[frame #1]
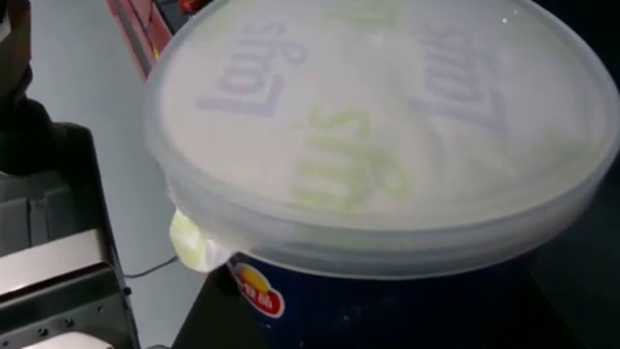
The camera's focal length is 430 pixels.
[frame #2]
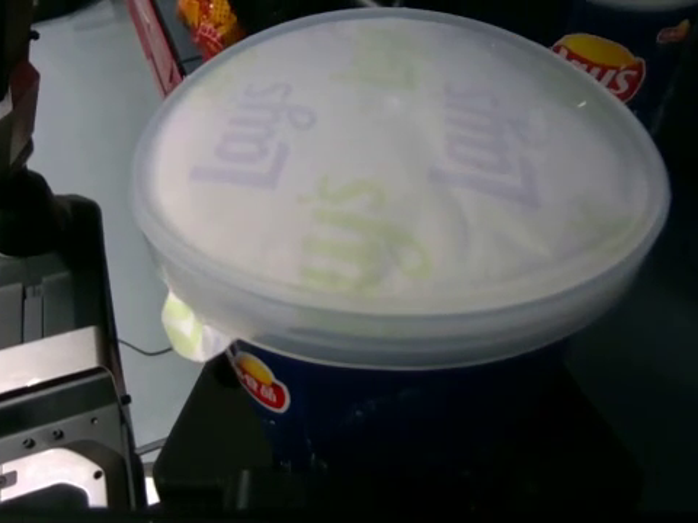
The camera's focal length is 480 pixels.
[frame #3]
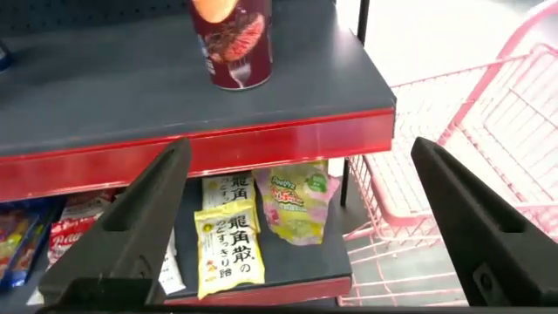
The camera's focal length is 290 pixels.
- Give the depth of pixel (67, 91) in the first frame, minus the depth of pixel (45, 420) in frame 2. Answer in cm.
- 146 cm.
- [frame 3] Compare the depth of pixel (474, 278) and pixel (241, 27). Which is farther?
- Pixel (241, 27).
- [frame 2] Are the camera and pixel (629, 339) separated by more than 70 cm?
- Nope.
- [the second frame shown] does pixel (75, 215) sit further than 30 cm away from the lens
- Yep.
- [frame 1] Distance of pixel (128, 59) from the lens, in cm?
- 203 cm.
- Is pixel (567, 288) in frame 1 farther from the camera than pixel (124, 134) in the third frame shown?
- Yep.
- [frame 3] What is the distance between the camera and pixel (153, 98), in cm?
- 30 cm.
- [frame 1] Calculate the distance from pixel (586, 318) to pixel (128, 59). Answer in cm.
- 211 cm.
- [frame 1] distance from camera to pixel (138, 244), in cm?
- 140 cm.
